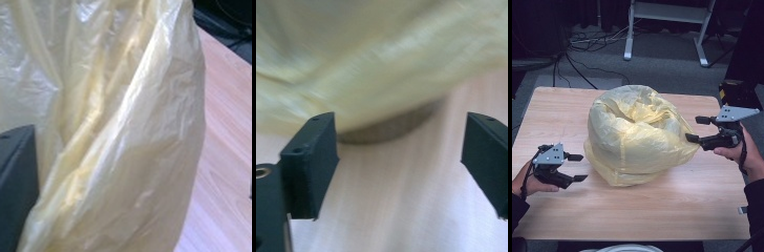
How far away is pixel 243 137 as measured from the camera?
398mm

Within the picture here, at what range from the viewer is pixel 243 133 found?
1.322ft

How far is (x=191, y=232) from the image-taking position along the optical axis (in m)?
0.312

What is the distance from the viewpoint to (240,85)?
18.02 inches

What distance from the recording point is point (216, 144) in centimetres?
38.7

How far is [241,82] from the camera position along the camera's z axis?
46.3cm

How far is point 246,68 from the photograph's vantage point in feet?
1.593
